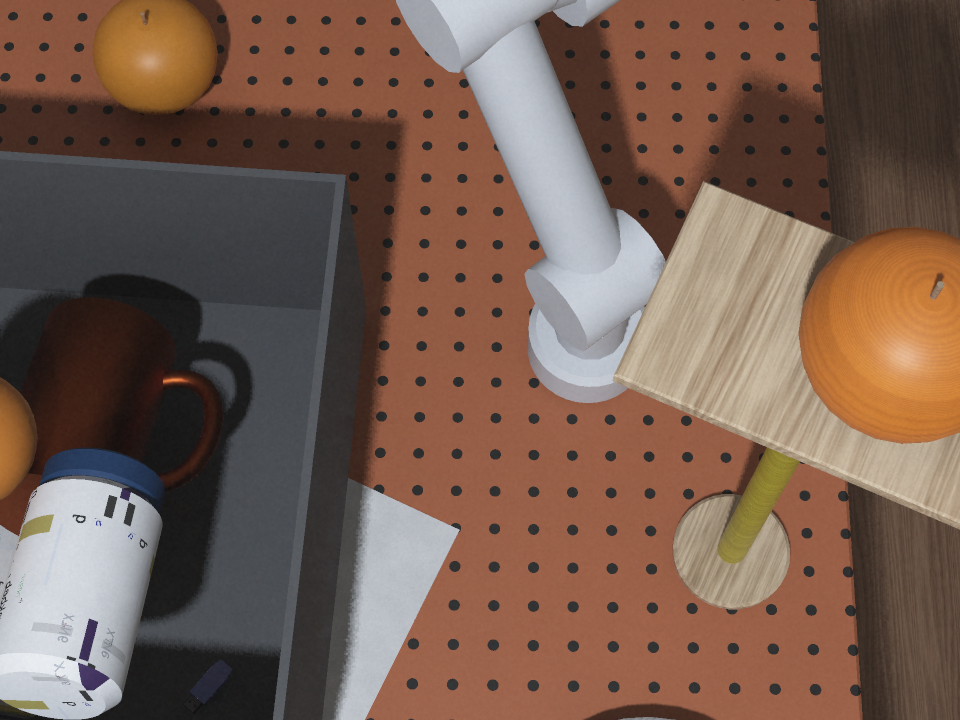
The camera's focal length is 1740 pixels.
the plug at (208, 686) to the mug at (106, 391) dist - 169 mm.
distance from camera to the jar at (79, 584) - 768 mm.
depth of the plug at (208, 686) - 923 mm.
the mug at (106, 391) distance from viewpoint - 880 mm.
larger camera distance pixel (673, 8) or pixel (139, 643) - Pixel (673, 8).
